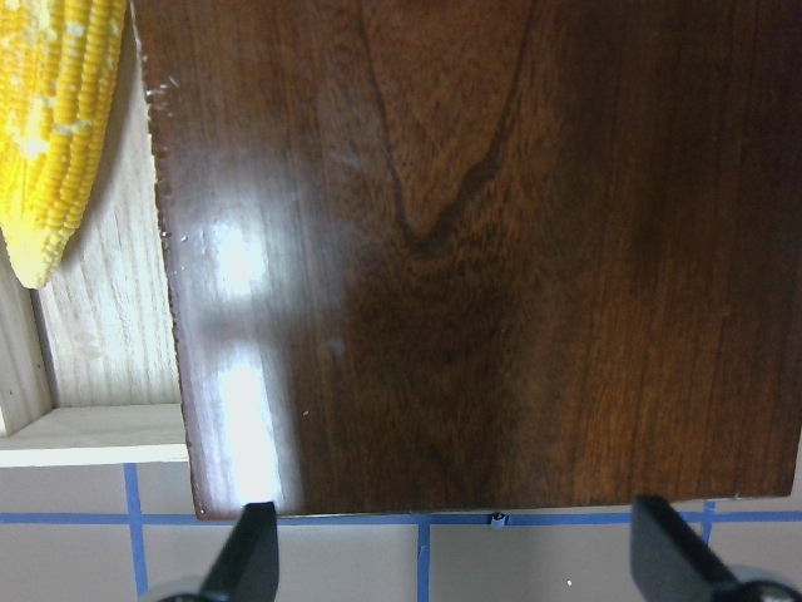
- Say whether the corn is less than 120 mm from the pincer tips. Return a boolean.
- false
